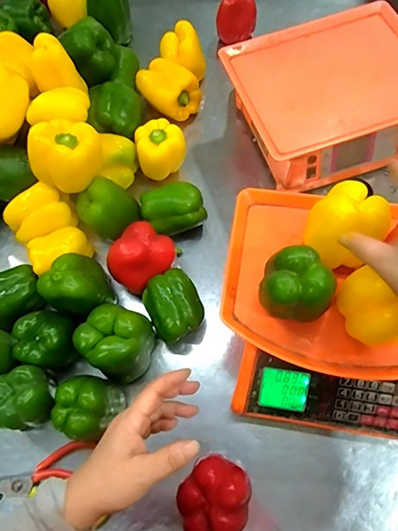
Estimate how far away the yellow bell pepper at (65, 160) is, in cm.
54.9
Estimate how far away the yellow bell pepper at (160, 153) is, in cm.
63.4
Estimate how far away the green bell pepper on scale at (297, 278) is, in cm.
40.8
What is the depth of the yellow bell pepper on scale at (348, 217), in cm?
43.2
